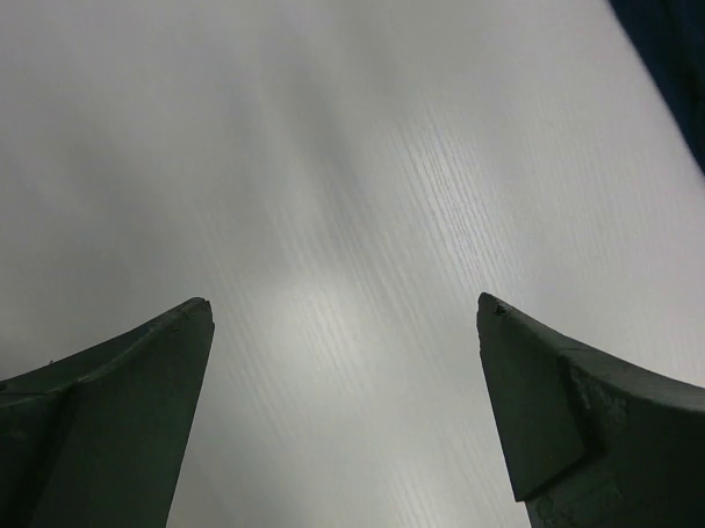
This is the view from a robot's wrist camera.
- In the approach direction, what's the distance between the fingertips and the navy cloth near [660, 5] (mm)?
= 190
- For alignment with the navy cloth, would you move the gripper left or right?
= right
